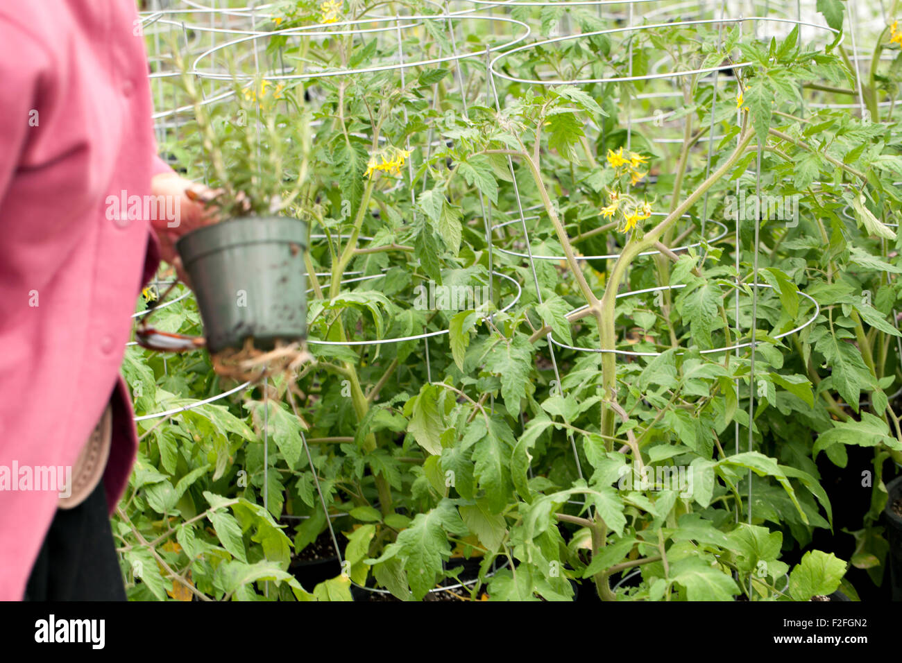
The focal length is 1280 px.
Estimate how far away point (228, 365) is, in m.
0.938
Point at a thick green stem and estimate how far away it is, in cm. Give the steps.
Pixel: (625, 264)
Edges: (603, 432), (744, 129)
Apparent size = √((744 − 603)² + (432 − 129)²) = 334 px
Real size ≈ 35.9 cm
Distance = focal length × real size / apparent size = 1280 × 35.9 / 334 = 137.6 cm
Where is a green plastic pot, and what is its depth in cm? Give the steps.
Pixel: (248, 279)
Edges: (234, 220), (266, 348)
Apparent size = √((266 − 234)² + (348 − 220)²) = 132 px
Real size ≈ 9.6 cm
Distance = focal length × real size / apparent size = 1280 × 9.6 / 132 = 93.1 cm
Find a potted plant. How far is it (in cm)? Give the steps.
Pixel: (249, 216)
Edges: (246, 81), (257, 349)
Apparent size = √((257 − 246)² + (349 − 81)²) = 268 px
Real size ≈ 19.8 cm
Distance = focal length × real size / apparent size = 1280 × 19.8 / 268 = 94.6 cm
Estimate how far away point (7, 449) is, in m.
0.885
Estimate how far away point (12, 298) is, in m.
0.882
